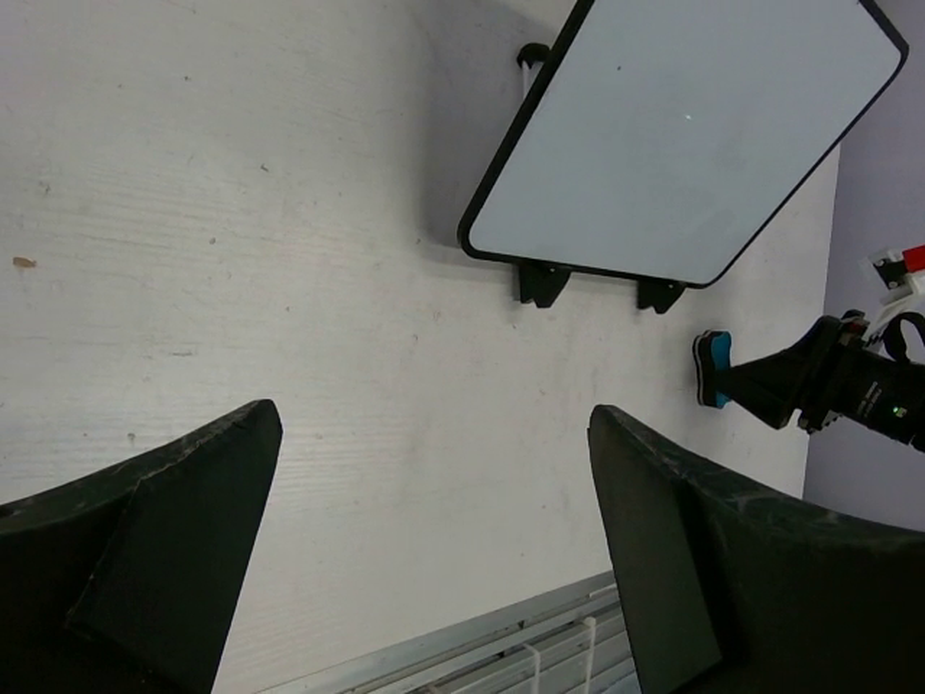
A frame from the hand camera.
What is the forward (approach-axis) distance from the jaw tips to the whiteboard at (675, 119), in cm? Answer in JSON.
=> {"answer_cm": 23.0}
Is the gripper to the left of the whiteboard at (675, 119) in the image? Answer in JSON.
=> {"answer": true}
